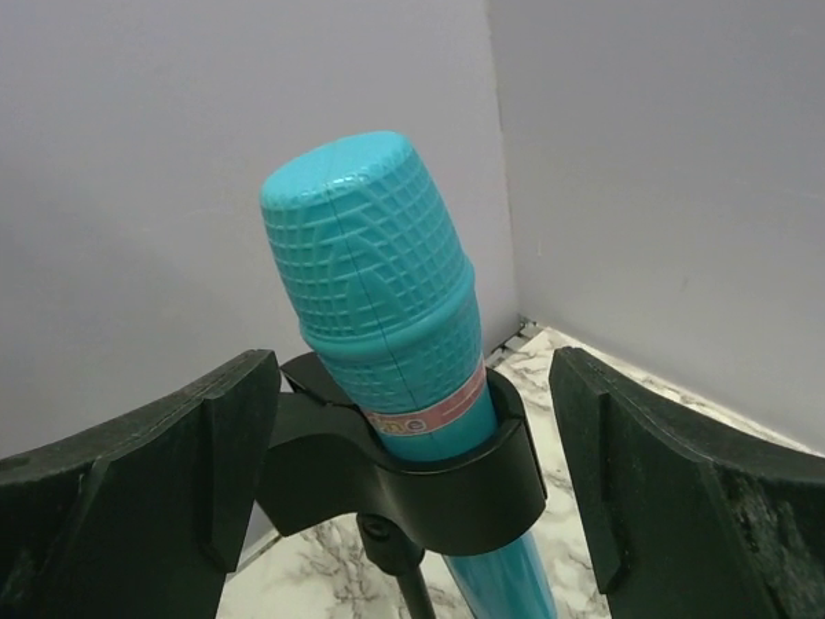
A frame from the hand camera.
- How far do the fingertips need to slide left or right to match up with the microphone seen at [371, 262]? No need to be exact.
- Left: 7 mm
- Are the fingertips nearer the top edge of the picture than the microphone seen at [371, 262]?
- No
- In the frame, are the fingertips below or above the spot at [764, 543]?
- Above
